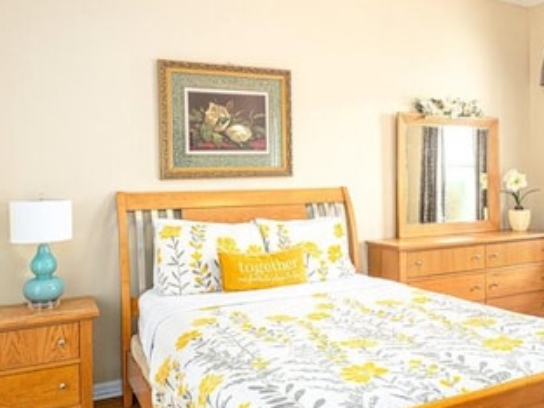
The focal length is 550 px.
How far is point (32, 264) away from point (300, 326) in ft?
5.23

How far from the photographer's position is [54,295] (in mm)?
3099

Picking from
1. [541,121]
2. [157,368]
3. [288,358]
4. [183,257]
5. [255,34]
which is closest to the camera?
[288,358]

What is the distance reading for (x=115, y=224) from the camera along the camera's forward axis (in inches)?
137

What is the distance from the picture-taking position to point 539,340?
6.74ft

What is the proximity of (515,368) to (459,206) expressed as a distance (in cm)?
289

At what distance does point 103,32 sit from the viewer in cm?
342

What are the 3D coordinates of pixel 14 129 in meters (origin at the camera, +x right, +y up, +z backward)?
(-1.44, 0.42, -3.25)

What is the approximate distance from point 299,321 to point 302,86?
2.03 m

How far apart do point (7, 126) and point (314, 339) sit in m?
2.18

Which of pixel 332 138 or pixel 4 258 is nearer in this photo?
pixel 4 258

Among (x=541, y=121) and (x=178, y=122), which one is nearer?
(x=178, y=122)

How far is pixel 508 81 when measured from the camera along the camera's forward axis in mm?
4788

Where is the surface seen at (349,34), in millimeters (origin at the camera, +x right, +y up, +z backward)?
(602, 1301, -4127)

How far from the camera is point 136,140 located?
352 cm

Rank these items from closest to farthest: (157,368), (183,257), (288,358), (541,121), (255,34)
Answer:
(288,358) → (157,368) → (183,257) → (255,34) → (541,121)

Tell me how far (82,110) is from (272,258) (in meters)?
1.44

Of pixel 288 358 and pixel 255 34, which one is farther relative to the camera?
pixel 255 34

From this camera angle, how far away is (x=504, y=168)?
4799 millimetres

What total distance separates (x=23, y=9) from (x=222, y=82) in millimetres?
1202

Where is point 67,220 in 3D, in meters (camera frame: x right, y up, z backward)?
(-1.06, -0.08, -3.01)

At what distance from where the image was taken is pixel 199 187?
370 cm

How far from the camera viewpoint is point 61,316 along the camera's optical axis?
2.97m
